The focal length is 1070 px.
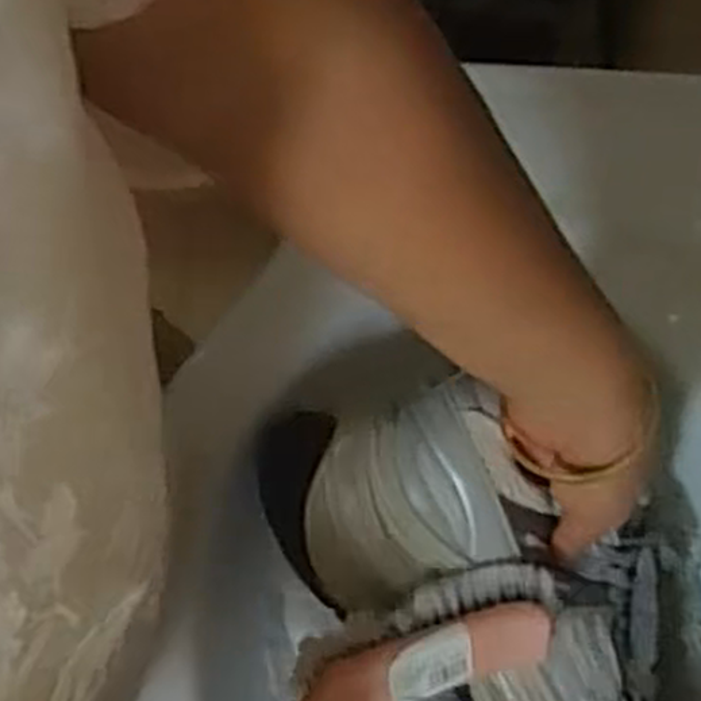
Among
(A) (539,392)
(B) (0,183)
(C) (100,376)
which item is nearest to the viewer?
(B) (0,183)

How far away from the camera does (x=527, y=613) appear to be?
454 mm

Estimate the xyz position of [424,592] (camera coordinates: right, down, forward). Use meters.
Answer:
(0.032, 0.104, 0.457)

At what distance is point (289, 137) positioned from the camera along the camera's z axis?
0.30 metres

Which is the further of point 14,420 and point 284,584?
point 284,584

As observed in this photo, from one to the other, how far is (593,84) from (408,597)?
28.3 centimetres

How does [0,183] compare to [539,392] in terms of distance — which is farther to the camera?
[539,392]

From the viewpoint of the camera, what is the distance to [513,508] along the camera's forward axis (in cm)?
47.2

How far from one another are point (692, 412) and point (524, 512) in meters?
0.13

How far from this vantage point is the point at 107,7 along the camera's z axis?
0.23 metres

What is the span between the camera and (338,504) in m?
0.46

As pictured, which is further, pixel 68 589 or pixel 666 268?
pixel 666 268

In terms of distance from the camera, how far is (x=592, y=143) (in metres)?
0.56

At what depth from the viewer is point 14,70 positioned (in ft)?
0.55

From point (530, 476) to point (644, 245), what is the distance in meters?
0.16

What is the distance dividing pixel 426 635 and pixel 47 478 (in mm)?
264

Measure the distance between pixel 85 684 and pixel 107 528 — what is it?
72mm

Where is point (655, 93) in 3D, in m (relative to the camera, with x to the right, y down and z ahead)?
(0.157, -0.132, 0.559)

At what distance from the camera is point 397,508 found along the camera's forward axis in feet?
1.53

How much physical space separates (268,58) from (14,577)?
0.15 m

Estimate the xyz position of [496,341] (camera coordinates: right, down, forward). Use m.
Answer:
(0.053, -0.003, 0.389)

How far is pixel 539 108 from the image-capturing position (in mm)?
563

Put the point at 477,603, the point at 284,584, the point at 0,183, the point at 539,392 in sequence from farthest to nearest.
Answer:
1. the point at 284,584
2. the point at 477,603
3. the point at 539,392
4. the point at 0,183
